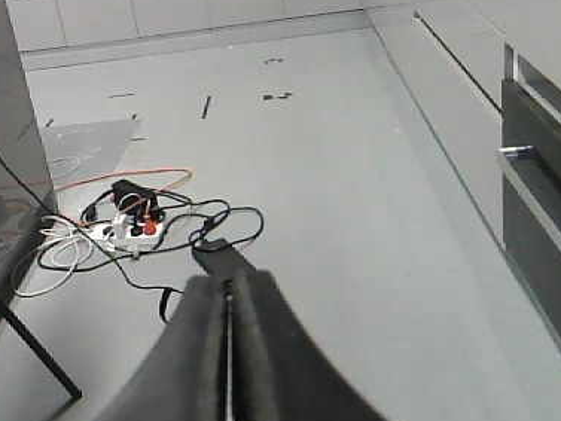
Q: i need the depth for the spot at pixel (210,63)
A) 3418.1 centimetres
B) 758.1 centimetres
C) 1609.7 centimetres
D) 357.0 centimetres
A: D) 357.0 centimetres
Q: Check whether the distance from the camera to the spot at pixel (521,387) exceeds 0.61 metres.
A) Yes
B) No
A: A) Yes
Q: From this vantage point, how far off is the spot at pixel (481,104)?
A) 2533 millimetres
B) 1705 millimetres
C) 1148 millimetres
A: B) 1705 millimetres
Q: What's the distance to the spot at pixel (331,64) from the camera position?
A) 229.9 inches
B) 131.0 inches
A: B) 131.0 inches
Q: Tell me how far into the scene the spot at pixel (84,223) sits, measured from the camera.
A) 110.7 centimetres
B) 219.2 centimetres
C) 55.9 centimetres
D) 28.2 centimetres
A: B) 219.2 centimetres
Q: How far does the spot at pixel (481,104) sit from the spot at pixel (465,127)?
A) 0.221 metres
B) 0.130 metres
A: A) 0.221 metres
